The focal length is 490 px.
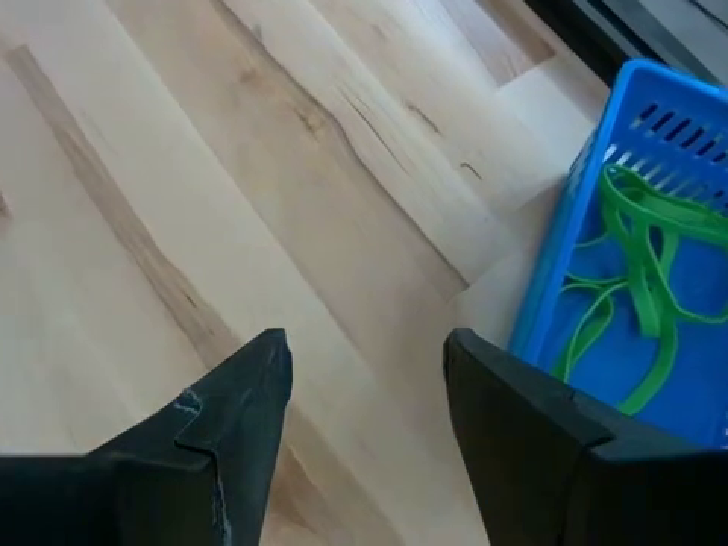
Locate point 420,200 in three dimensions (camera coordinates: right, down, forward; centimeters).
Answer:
(2.5, -3.3, 22.6)

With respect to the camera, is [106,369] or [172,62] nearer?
[106,369]

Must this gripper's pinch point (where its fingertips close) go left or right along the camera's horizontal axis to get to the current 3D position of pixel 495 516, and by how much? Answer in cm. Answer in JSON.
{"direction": "right", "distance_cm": 2.0}

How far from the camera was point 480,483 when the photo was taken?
9.1 cm

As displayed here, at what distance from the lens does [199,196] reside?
0.21 meters

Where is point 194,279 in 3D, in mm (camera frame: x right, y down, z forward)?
(-71, 3, 204)

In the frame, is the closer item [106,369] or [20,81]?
[106,369]

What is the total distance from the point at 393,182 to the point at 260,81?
82mm

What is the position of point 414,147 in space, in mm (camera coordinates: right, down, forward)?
(23, -59, 234)

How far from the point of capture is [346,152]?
0.751ft

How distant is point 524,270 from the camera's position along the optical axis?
0.22 metres

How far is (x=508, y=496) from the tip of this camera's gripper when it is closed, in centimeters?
4.0

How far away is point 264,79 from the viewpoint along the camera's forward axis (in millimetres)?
235

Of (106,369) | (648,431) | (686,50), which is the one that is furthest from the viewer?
(686,50)

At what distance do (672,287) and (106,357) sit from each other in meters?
0.24

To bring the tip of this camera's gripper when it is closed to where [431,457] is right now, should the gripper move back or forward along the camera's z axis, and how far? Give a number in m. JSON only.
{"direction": "forward", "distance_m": 0.086}

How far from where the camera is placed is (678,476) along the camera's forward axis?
0.05m

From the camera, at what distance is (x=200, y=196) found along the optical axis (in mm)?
214

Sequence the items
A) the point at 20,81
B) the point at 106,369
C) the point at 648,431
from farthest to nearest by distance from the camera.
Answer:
the point at 20,81 > the point at 106,369 > the point at 648,431

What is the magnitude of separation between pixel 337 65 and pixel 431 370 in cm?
15.2

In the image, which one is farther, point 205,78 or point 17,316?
point 205,78

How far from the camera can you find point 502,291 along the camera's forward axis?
0.22 meters

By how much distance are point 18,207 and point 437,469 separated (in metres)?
0.21

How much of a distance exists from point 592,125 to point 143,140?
21.5 centimetres

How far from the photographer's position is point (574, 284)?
0.21m

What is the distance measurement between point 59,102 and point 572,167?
0.24 metres

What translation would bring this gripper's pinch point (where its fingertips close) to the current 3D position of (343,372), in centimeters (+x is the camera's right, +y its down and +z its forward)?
(-1.1, 2.3, 9.1)
